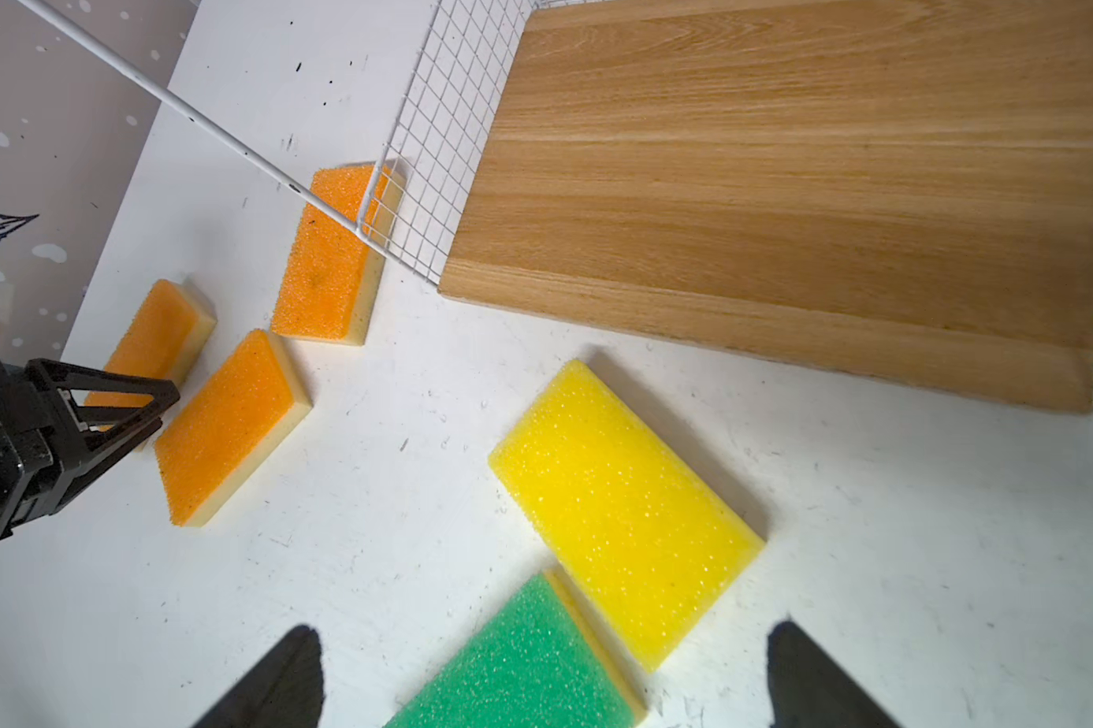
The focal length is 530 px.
Is the width of the yellow sponge seen at (653, 545) small enough for fingers that open to 0.16m?
(a) Yes
(b) No
(a) Yes
Should the green sponge seen at (527, 706) go down or up in the frame in order to reach the yellow sponge seen at (653, 545)?
(a) up
(b) down
(a) up
